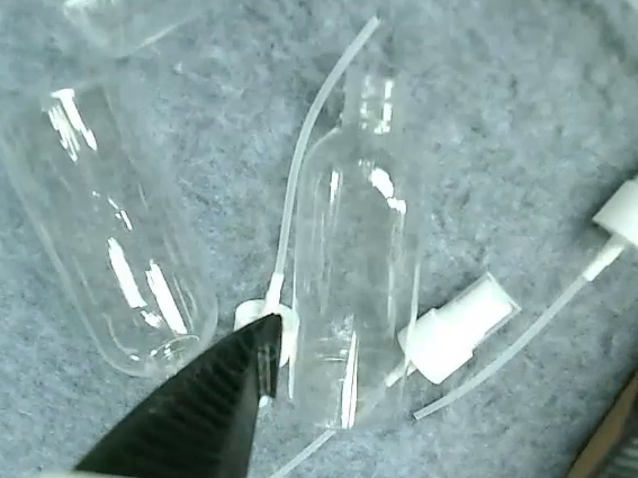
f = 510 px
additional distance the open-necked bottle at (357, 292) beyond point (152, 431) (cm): 10.7
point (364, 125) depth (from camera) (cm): 17.2
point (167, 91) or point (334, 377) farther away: point (334, 377)
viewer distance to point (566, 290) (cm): 19.2
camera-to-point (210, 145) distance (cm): 17.5
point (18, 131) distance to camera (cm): 17.4
